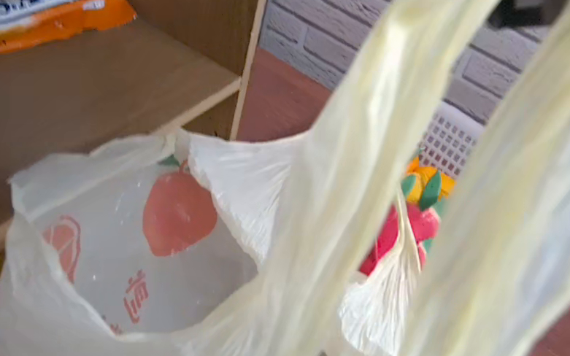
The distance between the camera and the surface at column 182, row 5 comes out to 0.428 m.
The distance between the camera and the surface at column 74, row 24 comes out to 0.410 m.
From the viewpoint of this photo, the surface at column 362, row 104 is 0.068 m away.
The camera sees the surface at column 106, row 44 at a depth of 0.414 m.
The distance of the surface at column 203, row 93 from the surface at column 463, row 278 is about 0.349 m.
